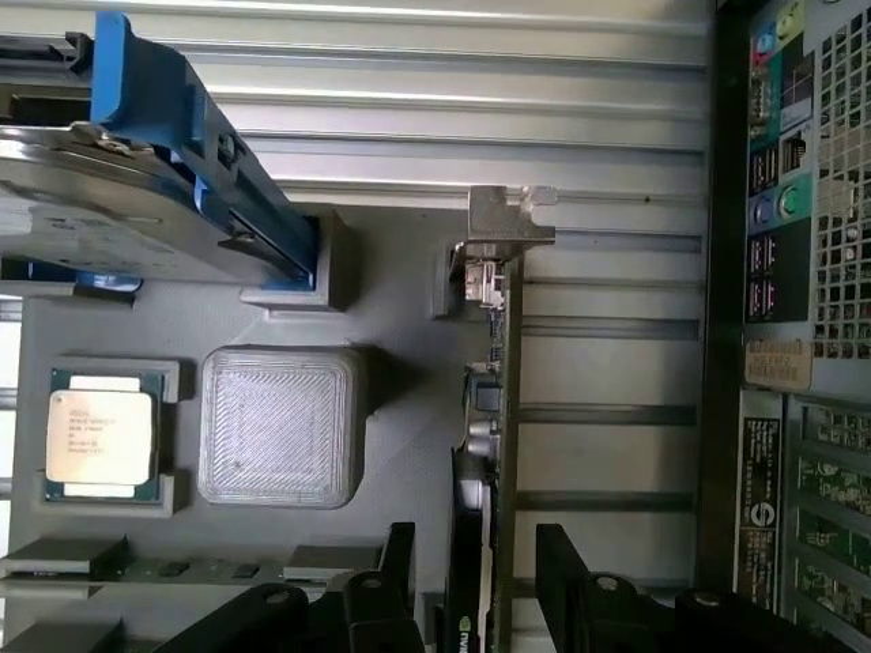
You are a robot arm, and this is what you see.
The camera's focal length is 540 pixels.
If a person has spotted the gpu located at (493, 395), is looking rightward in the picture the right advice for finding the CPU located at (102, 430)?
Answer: no
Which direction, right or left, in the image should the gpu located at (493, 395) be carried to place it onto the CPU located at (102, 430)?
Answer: left
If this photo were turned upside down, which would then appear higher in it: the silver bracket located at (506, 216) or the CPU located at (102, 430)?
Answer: the CPU
